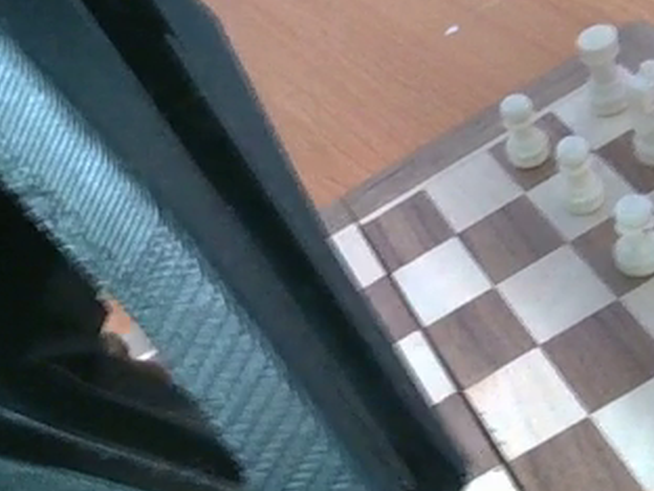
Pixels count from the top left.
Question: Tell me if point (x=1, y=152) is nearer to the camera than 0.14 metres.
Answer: Yes.

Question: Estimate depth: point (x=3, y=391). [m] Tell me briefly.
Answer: Around 0.096 metres.

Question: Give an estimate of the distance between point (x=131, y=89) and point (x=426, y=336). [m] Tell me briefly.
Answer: Approximately 0.216 metres.

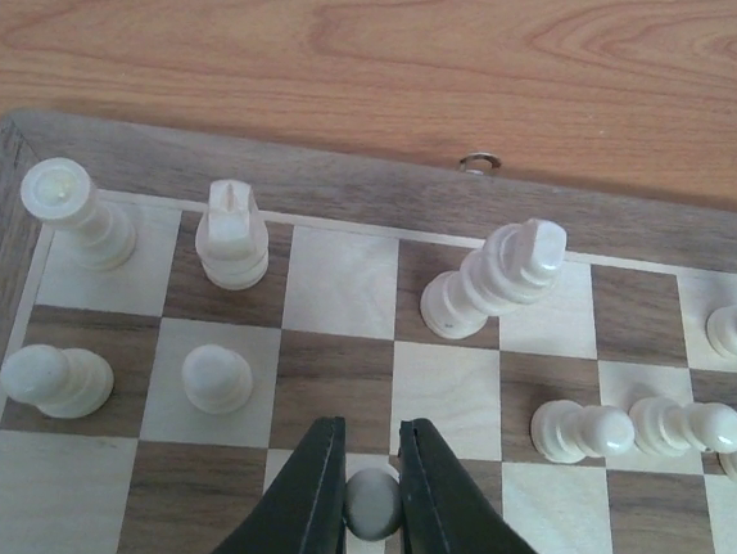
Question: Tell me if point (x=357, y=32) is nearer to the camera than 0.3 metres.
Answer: Yes.

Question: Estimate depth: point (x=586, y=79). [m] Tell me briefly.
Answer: Around 0.209 metres.

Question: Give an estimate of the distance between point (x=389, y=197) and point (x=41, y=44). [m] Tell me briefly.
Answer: Approximately 0.133 metres.

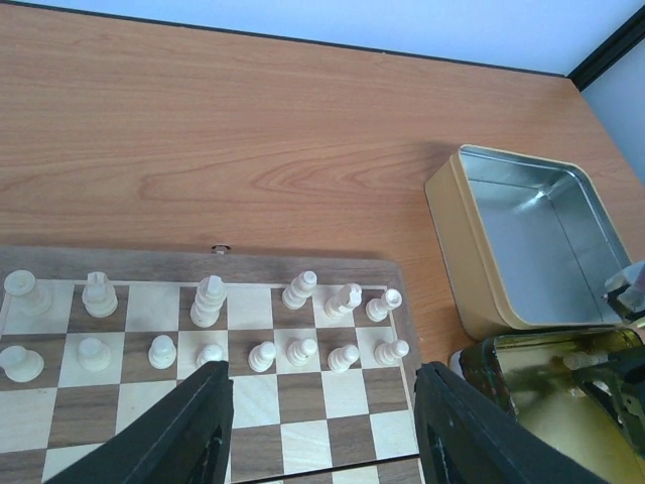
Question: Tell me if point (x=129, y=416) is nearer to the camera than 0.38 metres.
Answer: Yes.

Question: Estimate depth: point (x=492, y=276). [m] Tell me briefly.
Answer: Around 0.323 metres.

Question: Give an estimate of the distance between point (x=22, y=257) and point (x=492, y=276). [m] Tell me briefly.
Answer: Approximately 0.333 metres.

